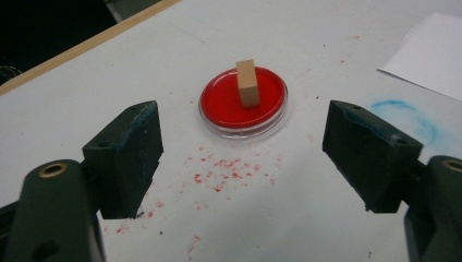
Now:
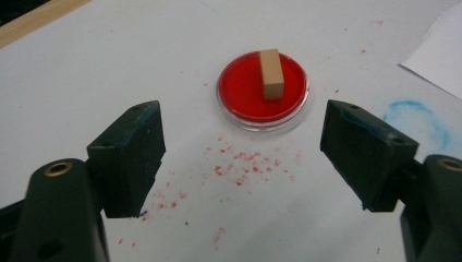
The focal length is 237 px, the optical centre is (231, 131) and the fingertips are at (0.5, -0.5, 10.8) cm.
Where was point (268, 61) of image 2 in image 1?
[243, 70]
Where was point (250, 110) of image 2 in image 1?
[230, 118]
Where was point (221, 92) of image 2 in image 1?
[203, 105]
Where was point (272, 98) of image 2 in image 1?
[250, 105]
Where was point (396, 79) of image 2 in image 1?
[376, 82]
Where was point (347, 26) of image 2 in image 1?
[325, 43]
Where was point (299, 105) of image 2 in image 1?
[277, 109]
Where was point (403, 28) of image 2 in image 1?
[379, 40]
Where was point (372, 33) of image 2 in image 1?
[349, 46]
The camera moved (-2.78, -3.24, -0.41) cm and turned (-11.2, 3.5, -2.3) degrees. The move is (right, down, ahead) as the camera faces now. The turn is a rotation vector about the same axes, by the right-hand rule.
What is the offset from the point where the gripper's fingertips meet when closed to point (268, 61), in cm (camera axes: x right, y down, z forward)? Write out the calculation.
Same point in image 1: (243, 70)
Lens distortion: small
Corrected for the turn = (243, 70) rotated by (11.2, -3.5, 2.3) degrees = (232, 18)
Shift in y = 18 - 61 = -43 px
Pixels from centre = 18 - 131 = -113 px
Depth = (focal length * move down - pixels from centre * move ahead) / shift = (237 * (-3.24) - (-113) * (-0.41)) / (-43) = (-767.88 - 46.33) / (-43) = -814.21 / (-43) = 18.9 cm
Right of the camera = (x - centre x) * depth / focal length = (268 - 231) * 18.9 / 237 = 3.0 cm
Down from the camera = (y - centre y) * depth / focal length = (61 - 131) * 18.9 / 237 = -5.6 cm
Offset = (right, down, depth) - fingertips = (3.0, -5.6, 18.9) - (0.5, -0.5, 10.8) = (2.5, -5.1, 8.1) cm
Would closing now pinch that exact spot? no
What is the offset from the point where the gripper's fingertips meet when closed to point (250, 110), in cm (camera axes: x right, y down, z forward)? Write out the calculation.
Same point in image 1: (230, 118)
Lens distortion: small
Corrected for the turn = (230, 118) rotated by (11.2, -3.5, 2.3) degrees = (217, 70)
Shift in y = 70 - 110 = -40 px
Pixels from centre = 70 - 131 = -61 px
Depth = (focal length * move down - pixels from centre * move ahead) / shift = (237 * (-3.24) - (-61) * (-0.41)) / (-40) = (-767.88 - 25.01) / (-40) = -792.89 / (-40) = 19.8 cm
Right of the camera = (x - centre x) * depth / focal length = (250 - 231) * 19.8 / 237 = 1.6 cm
Down from the camera = (y - centre y) * depth / focal length = (110 - 131) * 19.8 / 237 = -1.8 cm
Offset = (right, down, depth) - fingertips = (1.6, -1.8, 19.8) - (0.5, -0.5, 10.8) = (1.1, -1.3, 9.0) cm
Would closing now pinch that exact spot? no
